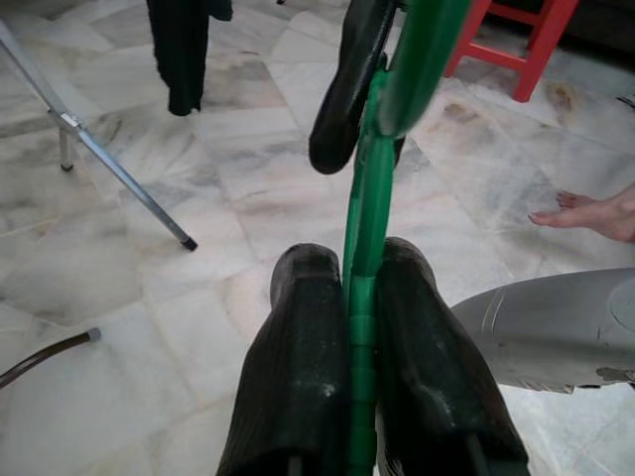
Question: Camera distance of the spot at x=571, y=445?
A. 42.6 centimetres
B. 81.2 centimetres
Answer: B

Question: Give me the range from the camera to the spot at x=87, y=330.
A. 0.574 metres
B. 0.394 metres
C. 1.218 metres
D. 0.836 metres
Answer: D

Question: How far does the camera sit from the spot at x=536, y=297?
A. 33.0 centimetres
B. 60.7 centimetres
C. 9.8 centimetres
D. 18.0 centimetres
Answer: A

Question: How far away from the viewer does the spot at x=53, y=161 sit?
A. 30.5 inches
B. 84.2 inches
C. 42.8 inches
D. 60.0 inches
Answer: C

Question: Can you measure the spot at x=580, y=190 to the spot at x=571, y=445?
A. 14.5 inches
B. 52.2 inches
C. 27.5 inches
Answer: C

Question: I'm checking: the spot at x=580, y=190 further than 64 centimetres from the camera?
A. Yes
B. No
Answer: A

